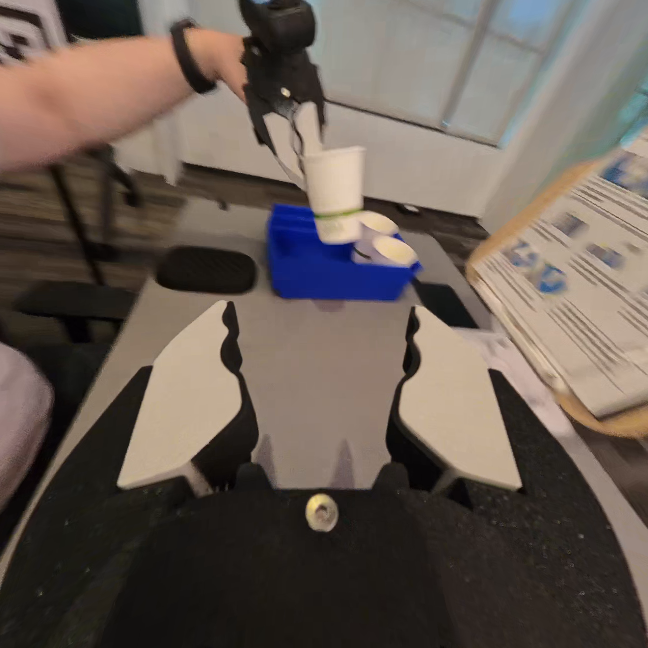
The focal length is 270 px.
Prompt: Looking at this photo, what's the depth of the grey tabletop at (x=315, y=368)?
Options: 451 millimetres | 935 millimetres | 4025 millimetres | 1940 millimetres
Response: 451 millimetres

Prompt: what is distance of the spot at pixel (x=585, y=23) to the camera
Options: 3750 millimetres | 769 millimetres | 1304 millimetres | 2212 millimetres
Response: 2212 millimetres

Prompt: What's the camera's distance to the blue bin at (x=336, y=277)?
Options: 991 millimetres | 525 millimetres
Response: 525 millimetres

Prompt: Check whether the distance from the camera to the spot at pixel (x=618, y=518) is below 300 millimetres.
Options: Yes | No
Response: No

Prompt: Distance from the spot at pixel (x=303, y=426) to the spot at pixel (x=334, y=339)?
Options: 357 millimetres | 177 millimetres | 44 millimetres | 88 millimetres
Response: 177 millimetres

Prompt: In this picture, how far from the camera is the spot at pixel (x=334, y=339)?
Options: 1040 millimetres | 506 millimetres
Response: 506 millimetres

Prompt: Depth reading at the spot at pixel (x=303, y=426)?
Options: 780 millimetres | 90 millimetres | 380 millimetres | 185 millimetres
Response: 380 millimetres

